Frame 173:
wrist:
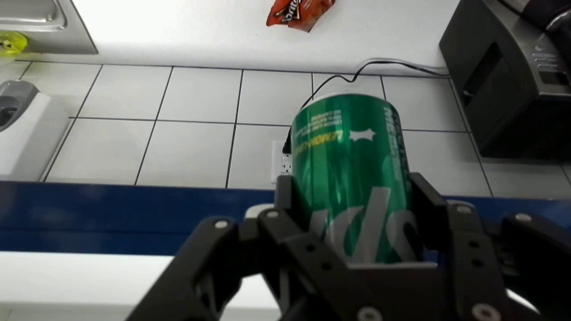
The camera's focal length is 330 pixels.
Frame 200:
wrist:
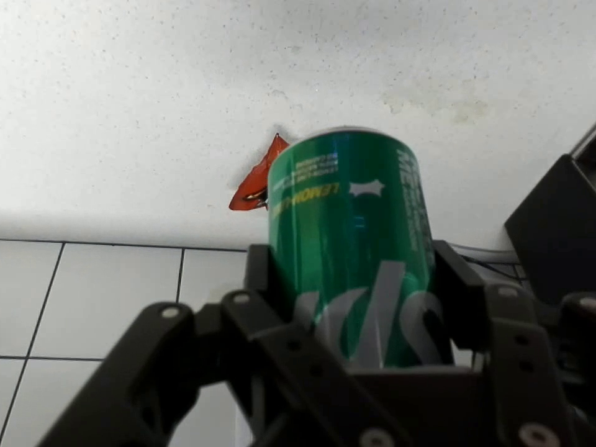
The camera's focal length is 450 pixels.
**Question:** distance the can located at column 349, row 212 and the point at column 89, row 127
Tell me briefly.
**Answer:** Just about 52.0 cm.

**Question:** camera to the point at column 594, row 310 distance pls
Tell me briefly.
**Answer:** About 11.9 cm from the camera.

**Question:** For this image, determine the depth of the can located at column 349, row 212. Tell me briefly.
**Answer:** Looks like 14.1 cm.

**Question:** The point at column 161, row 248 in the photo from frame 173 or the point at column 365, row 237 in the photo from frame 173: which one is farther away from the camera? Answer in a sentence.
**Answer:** It's the point at column 161, row 248 in the photo from frame 173.

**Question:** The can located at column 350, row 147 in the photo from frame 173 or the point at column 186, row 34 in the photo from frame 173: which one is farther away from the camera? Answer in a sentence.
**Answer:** The point at column 186, row 34 in the photo from frame 173, it's more distant.

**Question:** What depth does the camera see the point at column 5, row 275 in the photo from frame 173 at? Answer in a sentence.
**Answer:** That's 37.2 cm.

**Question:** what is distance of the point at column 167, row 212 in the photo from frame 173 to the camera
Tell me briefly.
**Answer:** Roughly 33.0 cm from the viewpoint.

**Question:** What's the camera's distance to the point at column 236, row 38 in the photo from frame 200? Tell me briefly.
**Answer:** Roughly 48.2 cm from the viewpoint.

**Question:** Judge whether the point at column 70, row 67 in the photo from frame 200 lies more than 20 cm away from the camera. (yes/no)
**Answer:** Yes

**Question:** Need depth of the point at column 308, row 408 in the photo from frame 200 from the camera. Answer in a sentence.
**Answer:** I'd say 7.7 cm.

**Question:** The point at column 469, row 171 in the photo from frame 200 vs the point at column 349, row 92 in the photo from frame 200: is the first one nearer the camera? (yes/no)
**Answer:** No

